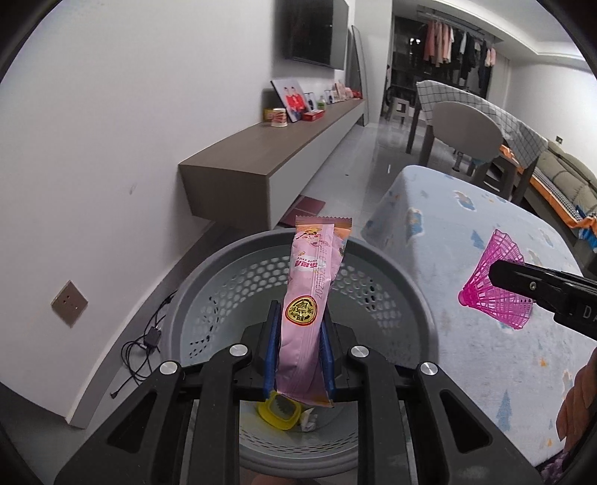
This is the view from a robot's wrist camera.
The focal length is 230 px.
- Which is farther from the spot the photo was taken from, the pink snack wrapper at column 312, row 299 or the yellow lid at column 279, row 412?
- the yellow lid
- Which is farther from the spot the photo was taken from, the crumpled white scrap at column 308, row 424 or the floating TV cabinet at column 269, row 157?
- the floating TV cabinet
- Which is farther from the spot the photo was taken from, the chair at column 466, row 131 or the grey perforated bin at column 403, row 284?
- the chair
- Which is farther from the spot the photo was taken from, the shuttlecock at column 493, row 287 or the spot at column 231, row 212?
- the spot at column 231, row 212
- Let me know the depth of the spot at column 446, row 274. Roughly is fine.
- 27 centimetres
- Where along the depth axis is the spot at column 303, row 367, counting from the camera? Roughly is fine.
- 9 centimetres
